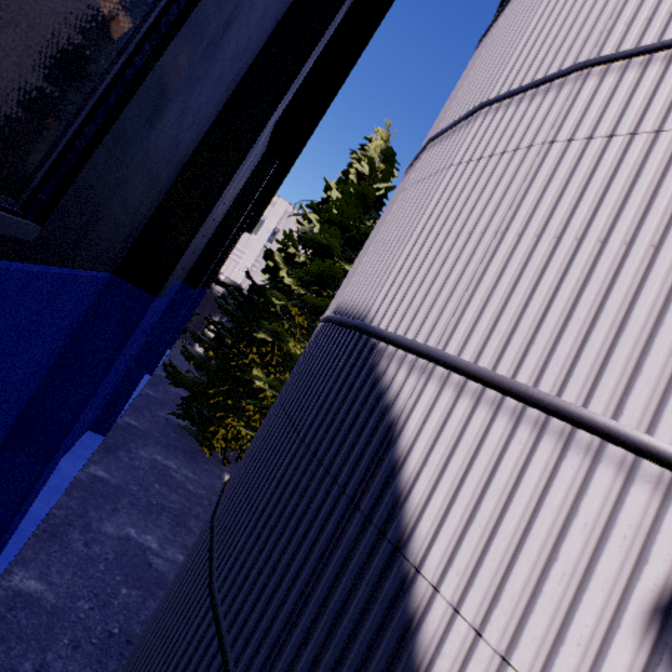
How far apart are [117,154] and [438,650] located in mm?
3706

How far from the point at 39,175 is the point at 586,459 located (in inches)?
136

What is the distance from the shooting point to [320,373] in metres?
5.81

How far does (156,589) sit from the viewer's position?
32.0 feet

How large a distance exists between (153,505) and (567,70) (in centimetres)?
1276

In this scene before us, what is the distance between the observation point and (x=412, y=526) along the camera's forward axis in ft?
11.4

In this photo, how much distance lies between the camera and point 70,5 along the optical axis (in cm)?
197

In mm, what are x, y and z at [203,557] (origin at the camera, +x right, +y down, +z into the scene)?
(-1591, 2666, 6254)

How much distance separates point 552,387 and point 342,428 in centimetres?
215

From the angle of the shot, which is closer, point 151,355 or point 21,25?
point 21,25

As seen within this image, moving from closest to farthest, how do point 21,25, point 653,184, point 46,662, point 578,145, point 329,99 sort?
1. point 21,25
2. point 653,184
3. point 578,145
4. point 46,662
5. point 329,99

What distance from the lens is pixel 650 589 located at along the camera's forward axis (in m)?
2.36

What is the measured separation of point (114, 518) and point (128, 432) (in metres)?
5.40

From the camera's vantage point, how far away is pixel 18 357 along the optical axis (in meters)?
3.93

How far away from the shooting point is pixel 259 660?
4067mm

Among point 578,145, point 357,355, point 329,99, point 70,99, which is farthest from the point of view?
point 329,99

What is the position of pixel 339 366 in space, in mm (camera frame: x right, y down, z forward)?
(61, 308, 5309)

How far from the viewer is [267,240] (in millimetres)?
42145

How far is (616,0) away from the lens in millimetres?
4136

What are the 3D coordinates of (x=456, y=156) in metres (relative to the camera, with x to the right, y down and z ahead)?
(1.45, -2.16, 5.38)

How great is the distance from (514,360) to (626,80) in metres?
2.61

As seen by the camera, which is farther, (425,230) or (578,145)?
(425,230)

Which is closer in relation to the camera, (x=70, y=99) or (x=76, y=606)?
(x=70, y=99)
